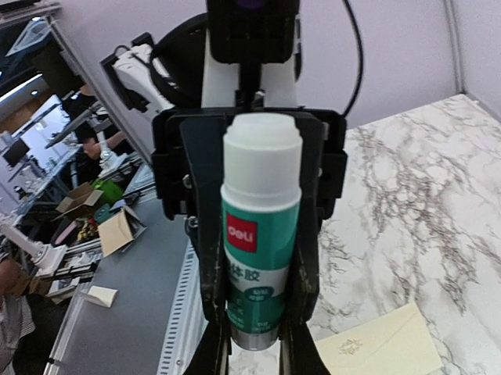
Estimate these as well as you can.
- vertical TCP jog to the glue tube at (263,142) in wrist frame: 0.07 m up
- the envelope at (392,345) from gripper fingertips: 0.32 m
